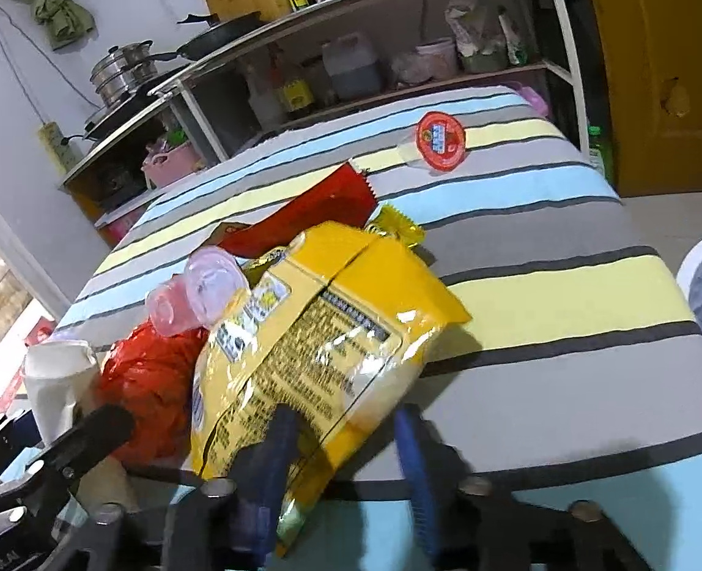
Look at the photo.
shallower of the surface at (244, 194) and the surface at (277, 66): the surface at (244, 194)
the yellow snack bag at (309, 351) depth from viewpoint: 0.127 metres
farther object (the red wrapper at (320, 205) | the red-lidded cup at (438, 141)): the red-lidded cup
